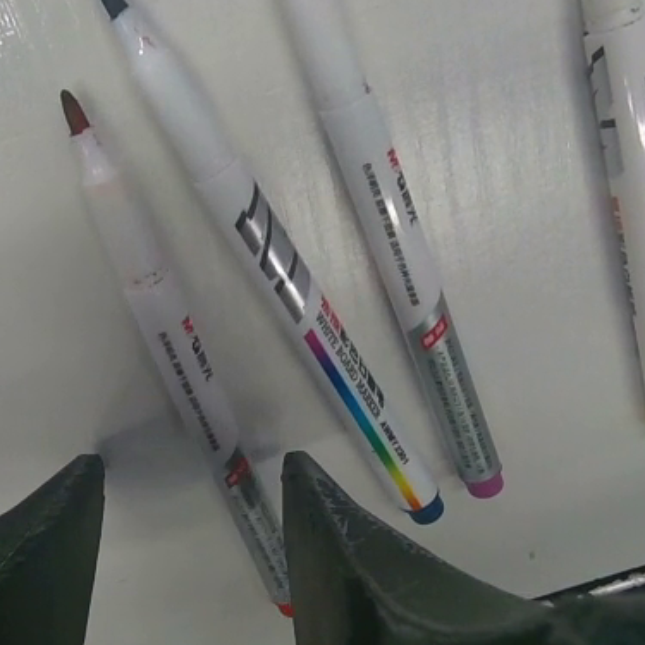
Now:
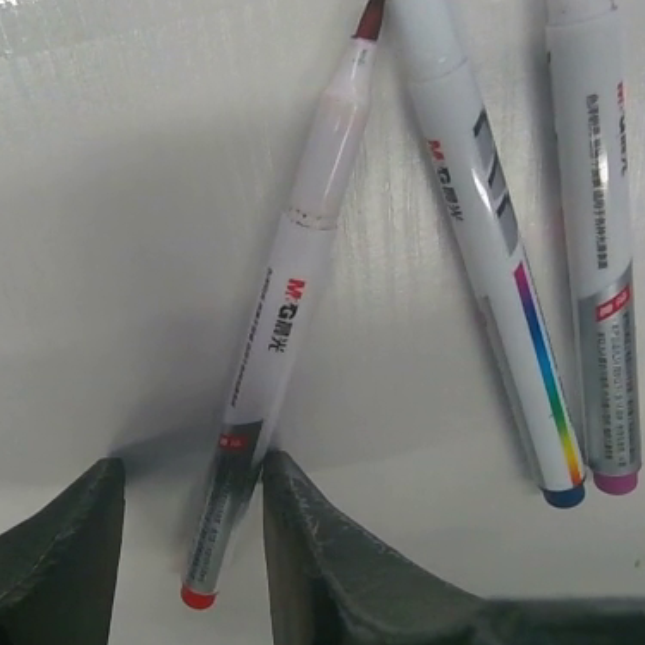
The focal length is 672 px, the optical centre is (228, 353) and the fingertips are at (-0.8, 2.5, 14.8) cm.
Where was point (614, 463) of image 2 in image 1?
[475, 471]
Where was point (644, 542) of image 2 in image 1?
[529, 536]
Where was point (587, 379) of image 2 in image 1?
[433, 399]
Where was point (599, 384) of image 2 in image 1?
[442, 403]
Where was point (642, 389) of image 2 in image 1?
[483, 401]
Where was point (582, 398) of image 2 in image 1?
[434, 415]
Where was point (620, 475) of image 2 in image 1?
[484, 480]
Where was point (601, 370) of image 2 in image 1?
[440, 391]
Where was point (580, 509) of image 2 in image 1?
[451, 519]
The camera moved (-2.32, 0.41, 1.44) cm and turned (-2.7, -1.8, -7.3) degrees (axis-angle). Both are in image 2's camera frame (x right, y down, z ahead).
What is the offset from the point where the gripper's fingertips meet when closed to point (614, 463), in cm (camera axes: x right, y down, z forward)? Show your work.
Same point in image 1: (475, 471)
Lens distortion: small
With the camera's turn undone = (475, 471) rotated by (2.7, 1.8, 7.3) degrees = (482, 472)
Parallax in x = 482 - 614 = -132 px
Pixels from centre = 482 - 228 = 254 px
Depth = (focal length * move right - pixels from centre * move ahead) / parallax = (672 * (-2.32) - 254 * 1.44) / (-132) = (-1559.04 - 365.76) / (-132) = -1924.8 / (-132) = 14.6 cm
Right of the camera = (x - centre x) * depth / focal length = (614 - 228) * 14.6 / 672 = 8.4 cm
Down from the camera = (y - centre y) * depth / focal length = (463 - 353) * 14.6 / 672 = 2.4 cm
From the fingertips = (right, down, depth) - fingertips = (8.4, 2.4, 14.6) - (-0.8, 2.5, 14.8) = (9.2, -0.1, -0.2) cm
Between the fingers? no
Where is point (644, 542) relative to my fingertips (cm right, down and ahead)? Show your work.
Same point in image 1: (529, 536)
Lens distortion: small
With the camera's turn undone = (529, 536) rotated by (2.7, 1.8, 7.3) degrees = (527, 543)
Parallax in x = 527 - 644 = -117 px
Pixels from centre = 527 - 228 = 299 px
Depth = (focal length * move right - pixels from centre * move ahead) / parallax = (672 * (-2.32) - 299 * 1.44) / (-117) = (-1559.04 - 430.56) / (-117) = -1989.6 / (-117) = 17.0 cm
Right of the camera ≈ 10.7 cm
Down from the camera ≈ 4.9 cm
From the fingertips = (right, down, depth) - fingertips = (10.7, 4.9, 17.0) - (-0.8, 2.5, 14.8) = (11.5, 2.4, 2.2) cm
Between the fingers? no
